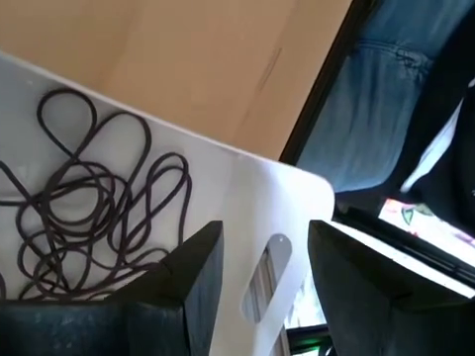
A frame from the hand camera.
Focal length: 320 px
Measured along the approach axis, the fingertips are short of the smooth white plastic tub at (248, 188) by 11 cm.
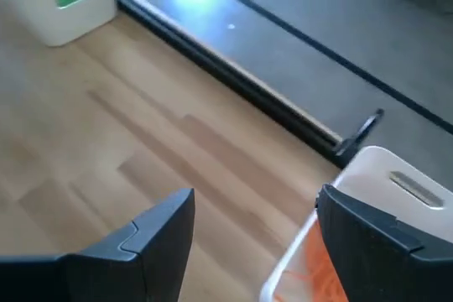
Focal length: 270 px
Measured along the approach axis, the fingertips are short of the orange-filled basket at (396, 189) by 16 cm.
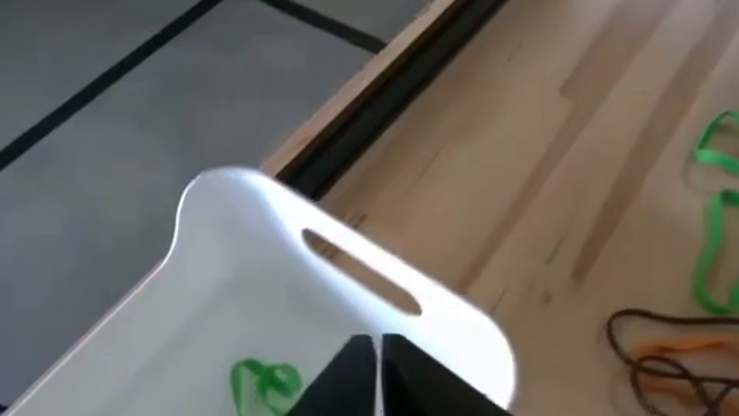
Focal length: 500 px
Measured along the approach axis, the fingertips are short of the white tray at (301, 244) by 10 cm.
